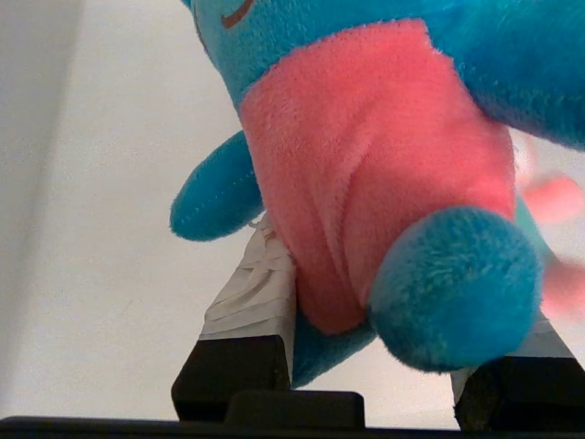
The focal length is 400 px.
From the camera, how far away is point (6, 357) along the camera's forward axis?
0.886 feet

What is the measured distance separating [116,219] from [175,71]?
15.8 cm

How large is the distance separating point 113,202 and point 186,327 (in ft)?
0.382

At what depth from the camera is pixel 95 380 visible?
265mm

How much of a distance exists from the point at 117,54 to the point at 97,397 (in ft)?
0.977

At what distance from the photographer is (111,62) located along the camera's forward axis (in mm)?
382

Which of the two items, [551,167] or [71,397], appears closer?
[71,397]

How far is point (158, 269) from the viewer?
0.984 ft

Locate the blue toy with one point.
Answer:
[457,74]

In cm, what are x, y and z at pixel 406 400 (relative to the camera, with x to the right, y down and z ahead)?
(8.0, 12.8, 27.1)

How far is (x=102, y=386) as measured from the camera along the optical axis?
0.866 feet

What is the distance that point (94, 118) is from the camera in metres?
0.354

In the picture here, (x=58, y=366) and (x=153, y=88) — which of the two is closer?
(x=58, y=366)

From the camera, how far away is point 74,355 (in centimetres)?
27.1

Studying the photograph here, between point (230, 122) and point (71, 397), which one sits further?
point (230, 122)

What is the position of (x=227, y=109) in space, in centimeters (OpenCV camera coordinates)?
(-5.9, -10.1, 37.1)

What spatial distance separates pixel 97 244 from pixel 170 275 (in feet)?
0.194

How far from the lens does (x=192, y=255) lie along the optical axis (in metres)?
0.307
